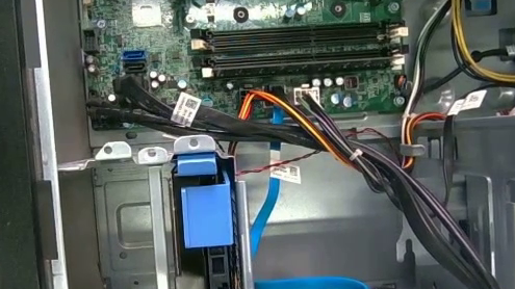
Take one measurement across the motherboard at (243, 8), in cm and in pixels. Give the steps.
Physical span: about 24.5 cm
Edge pixels: (81, 8), (401, 8)
Span in the image = 401 - 81 = 320 px
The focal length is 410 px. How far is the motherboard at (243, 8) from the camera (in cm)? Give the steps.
Distance = focal length * physical span / span in the image = 410 * 24.5 / 320 = 31.4 cm
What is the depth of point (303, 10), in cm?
31.4
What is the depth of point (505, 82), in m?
0.282
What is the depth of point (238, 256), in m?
0.190
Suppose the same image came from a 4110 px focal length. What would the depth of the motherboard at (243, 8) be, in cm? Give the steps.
Distance = focal length * physical span / span in the image = 4110 * 24.5 / 320 = 314.7 cm
